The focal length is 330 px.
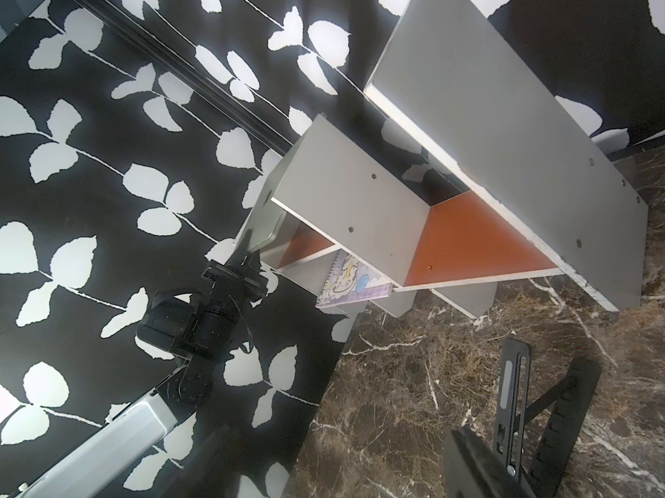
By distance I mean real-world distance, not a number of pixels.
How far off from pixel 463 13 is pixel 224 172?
64.9 centimetres

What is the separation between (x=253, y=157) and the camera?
85.4cm

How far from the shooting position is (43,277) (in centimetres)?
64.2

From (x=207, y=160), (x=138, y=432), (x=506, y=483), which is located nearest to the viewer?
(x=506, y=483)

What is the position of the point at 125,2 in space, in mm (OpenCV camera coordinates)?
(-431, -478, 703)

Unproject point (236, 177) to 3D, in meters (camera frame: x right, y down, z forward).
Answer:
(-0.237, -0.165, 0.828)

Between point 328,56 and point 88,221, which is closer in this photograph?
point 328,56

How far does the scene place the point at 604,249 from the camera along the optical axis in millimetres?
333

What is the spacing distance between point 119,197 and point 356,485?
0.70m

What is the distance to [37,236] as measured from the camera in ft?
2.12

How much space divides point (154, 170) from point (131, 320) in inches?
12.07

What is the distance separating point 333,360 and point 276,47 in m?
0.69

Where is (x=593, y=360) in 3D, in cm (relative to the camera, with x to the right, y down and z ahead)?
(28.6, 11.4, 35.9)

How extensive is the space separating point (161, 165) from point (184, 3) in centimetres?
30.3

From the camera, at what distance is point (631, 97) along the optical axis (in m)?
0.42

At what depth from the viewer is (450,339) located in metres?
0.55

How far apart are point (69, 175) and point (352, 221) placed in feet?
1.96

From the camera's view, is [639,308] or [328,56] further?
[328,56]

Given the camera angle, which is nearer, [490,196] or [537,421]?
[490,196]

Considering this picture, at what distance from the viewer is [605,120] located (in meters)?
0.46

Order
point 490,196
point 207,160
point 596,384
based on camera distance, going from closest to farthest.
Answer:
point 490,196 < point 596,384 < point 207,160

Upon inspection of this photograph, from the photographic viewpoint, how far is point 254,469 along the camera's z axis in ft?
2.52

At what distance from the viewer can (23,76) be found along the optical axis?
0.66 m
